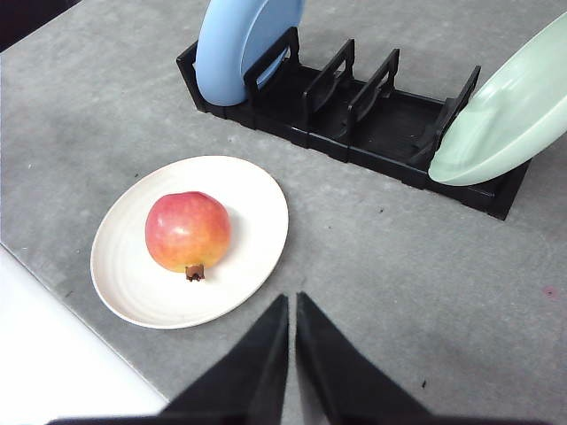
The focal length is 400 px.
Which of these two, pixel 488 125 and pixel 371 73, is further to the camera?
pixel 371 73

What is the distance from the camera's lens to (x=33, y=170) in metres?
0.53

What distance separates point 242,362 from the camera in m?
0.08

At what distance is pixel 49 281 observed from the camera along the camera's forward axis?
424mm

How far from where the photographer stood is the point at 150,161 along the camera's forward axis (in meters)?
0.51

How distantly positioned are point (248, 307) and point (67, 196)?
28.5 centimetres

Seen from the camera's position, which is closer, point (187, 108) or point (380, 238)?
point (380, 238)

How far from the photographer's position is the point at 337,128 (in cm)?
47.7

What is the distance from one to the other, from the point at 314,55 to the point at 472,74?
0.25 m

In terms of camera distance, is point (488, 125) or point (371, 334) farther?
point (488, 125)

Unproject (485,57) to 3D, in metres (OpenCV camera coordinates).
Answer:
(0.250, -0.198, 0.521)

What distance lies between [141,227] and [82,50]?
44.5cm

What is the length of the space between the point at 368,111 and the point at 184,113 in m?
0.25

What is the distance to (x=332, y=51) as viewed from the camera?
581 millimetres

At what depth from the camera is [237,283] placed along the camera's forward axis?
379 millimetres

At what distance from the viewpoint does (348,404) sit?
6.9 centimetres

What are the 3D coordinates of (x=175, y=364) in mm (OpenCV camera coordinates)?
(-100, 133, 351)
